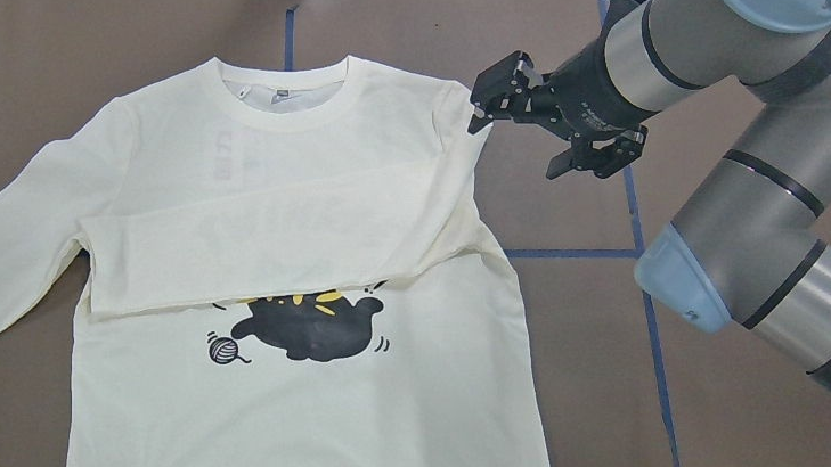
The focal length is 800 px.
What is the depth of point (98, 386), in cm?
84.1
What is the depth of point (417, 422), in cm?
82.8
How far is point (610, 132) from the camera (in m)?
0.637
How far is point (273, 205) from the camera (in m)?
0.917
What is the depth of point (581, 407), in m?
0.841
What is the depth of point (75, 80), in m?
0.981
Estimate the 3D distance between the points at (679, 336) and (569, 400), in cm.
14.5
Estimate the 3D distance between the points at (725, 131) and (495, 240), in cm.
34.1
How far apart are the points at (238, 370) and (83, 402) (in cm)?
16.4
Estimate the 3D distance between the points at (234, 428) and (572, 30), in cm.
67.4
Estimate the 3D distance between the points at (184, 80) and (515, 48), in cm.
42.1
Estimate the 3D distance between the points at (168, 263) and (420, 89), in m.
0.378
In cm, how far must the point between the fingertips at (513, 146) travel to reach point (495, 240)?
14.4
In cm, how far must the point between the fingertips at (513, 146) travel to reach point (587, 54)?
15.9
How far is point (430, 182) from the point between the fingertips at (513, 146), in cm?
16.8
